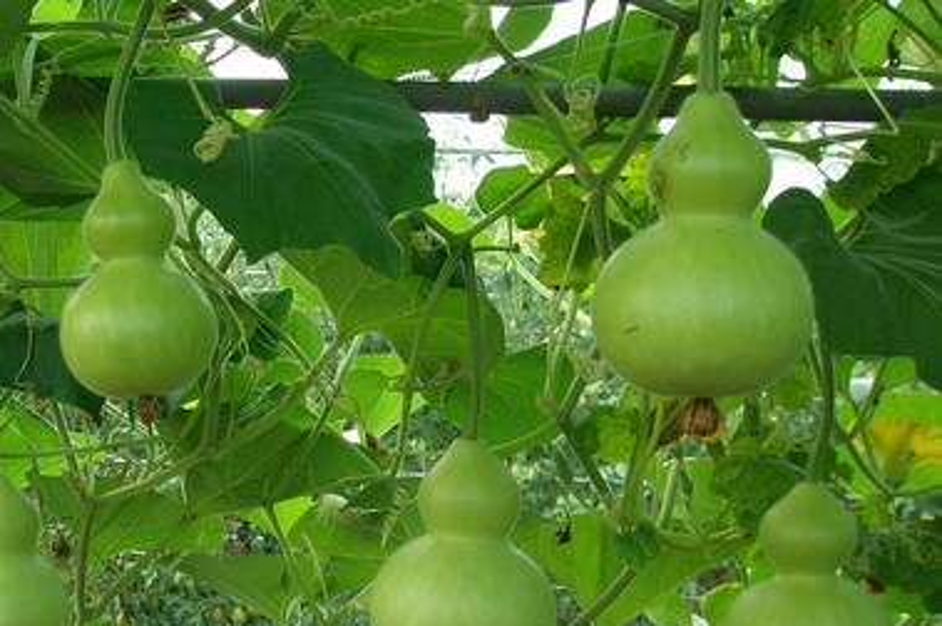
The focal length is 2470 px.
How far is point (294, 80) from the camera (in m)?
1.58
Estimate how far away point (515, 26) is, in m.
2.03
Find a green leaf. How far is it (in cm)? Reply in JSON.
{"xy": [297, 160], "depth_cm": 150.5}
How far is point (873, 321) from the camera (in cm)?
154.1
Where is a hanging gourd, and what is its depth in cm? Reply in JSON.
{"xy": [135, 299], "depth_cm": 137.0}
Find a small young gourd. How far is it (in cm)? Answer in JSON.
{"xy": [704, 269], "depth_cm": 125.2}
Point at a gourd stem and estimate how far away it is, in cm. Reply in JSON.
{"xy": [473, 346], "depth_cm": 162.8}
